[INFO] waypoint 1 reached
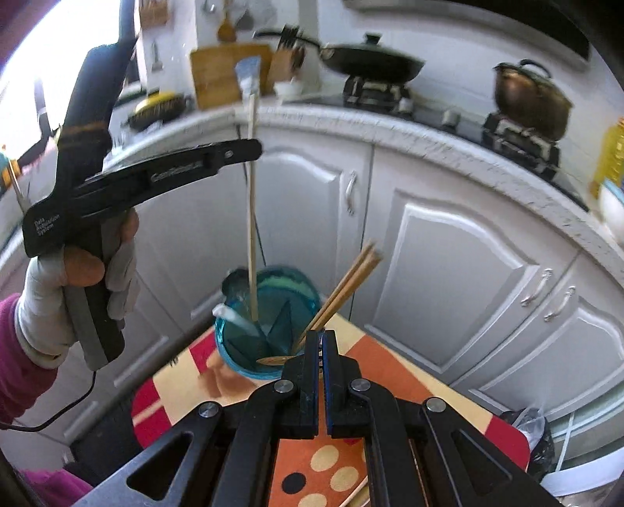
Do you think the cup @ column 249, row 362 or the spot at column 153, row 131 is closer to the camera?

The cup @ column 249, row 362.

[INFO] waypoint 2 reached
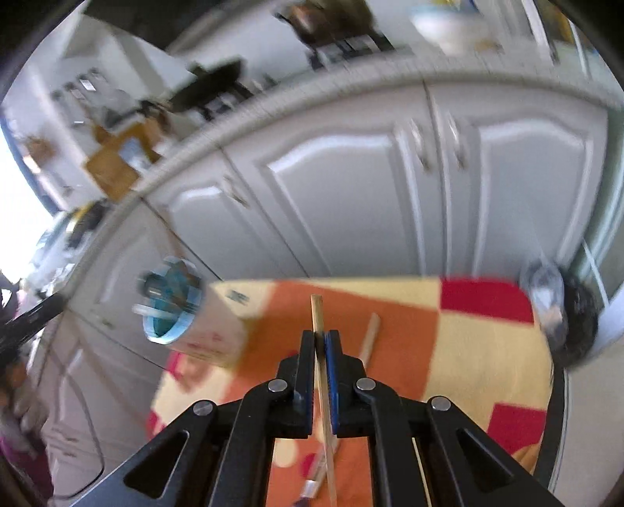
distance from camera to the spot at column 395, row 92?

Roughly 29.4 centimetres.

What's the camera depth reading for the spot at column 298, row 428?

Roughly 6.3 centimetres.

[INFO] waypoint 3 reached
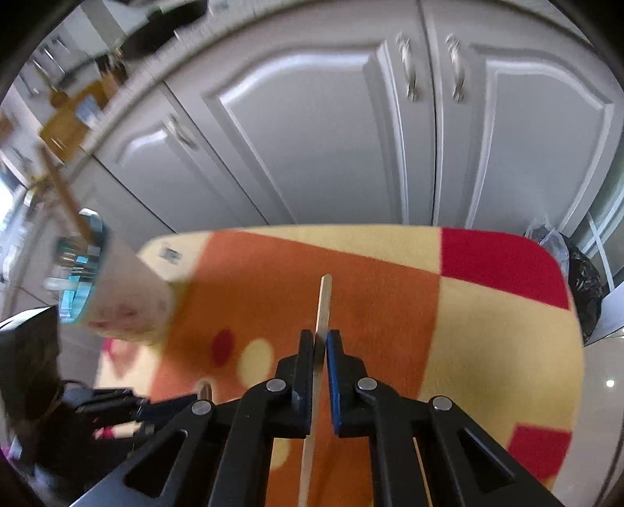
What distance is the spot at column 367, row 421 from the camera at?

Roughly 6.6 centimetres.

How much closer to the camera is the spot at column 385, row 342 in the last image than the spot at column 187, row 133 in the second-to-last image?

75.4 centimetres.

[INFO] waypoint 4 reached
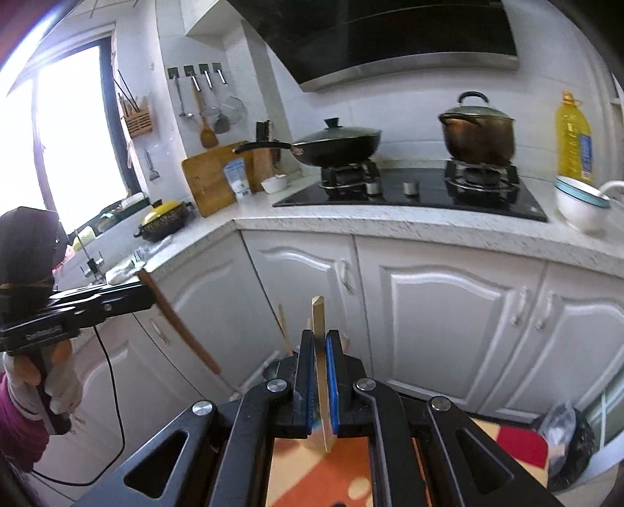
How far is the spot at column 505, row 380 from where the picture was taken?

Roughly 48.8 centimetres.

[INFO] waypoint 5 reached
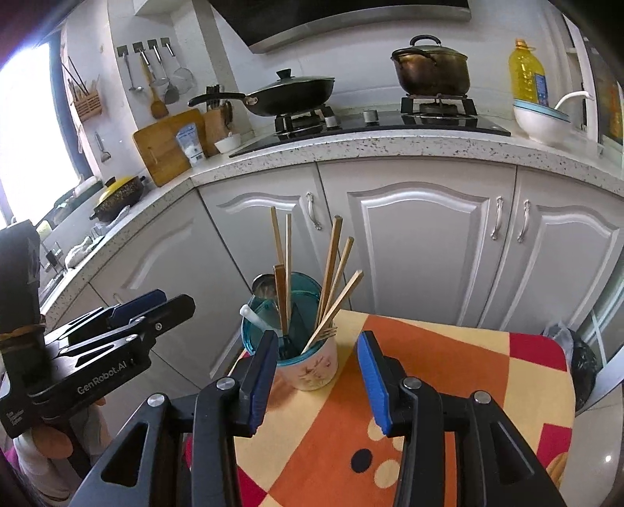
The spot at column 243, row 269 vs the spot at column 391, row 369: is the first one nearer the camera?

No.

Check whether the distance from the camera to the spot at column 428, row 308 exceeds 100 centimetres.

No.

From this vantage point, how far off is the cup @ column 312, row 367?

Roughly 27.8 centimetres.

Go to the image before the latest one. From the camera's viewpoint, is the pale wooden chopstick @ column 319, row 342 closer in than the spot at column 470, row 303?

Yes.

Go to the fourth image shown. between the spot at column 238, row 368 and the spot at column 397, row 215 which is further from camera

The spot at column 238, row 368.

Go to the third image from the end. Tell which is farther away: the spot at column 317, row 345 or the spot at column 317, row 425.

The spot at column 317, row 425.

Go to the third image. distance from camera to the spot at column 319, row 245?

Roughly 22.2 centimetres.

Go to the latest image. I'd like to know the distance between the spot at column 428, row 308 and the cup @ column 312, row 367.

Roughly 54.4 centimetres.

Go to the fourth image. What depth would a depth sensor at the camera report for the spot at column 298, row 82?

Roughly 79.4 centimetres.

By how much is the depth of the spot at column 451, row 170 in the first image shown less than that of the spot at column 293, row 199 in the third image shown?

23.3 centimetres.

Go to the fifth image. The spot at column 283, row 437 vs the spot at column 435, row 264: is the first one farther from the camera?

No.

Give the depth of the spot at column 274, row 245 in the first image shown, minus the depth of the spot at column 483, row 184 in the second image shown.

53.9 centimetres.

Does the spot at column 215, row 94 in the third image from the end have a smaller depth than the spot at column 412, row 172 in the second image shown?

Yes.

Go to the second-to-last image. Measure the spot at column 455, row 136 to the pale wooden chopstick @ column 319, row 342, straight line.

Roughly 63.4 centimetres.

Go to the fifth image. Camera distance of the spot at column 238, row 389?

Roughly 8.1 centimetres.

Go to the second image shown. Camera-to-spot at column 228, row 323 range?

Roughly 33.3 centimetres.

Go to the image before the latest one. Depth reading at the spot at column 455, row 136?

Roughly 46.1 centimetres.

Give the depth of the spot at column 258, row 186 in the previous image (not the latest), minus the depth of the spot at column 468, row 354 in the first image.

54.0 centimetres.

